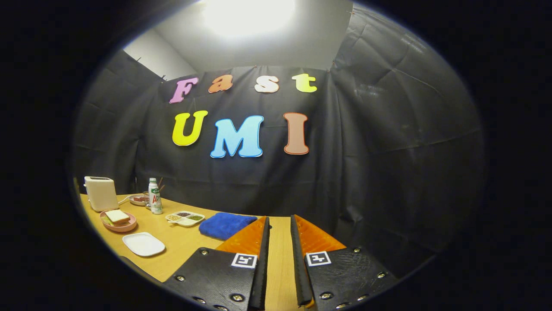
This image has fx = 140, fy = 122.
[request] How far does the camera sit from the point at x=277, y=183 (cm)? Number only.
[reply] 86.0
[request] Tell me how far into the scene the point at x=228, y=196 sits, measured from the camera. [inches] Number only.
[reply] 32.4
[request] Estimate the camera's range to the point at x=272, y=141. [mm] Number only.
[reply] 892
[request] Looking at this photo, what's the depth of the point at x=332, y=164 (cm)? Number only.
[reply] 85.4
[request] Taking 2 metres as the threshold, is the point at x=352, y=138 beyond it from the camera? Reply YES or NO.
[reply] NO
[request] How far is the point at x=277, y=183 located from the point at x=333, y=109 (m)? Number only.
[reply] 0.703
